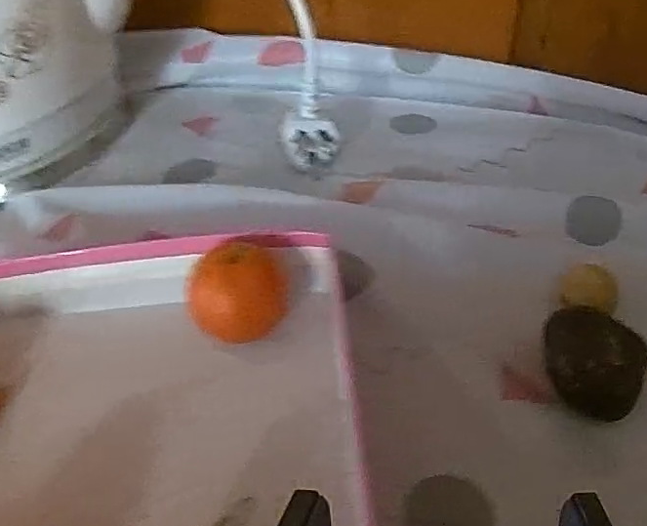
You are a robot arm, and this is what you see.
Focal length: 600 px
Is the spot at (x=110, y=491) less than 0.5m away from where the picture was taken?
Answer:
yes
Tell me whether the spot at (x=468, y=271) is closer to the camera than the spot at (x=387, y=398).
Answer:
no
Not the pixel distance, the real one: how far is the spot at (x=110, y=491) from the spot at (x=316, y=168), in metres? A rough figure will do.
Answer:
approx. 0.21m
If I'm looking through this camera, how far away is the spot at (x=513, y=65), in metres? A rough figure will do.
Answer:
approx. 0.39m
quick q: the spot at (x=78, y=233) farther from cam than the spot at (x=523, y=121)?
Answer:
no
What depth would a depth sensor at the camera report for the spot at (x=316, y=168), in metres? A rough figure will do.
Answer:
approx. 0.34m
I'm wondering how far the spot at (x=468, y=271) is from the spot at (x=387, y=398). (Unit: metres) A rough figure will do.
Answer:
approx. 0.08m
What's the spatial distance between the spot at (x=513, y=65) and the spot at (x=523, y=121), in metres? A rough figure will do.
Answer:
approx. 0.05m
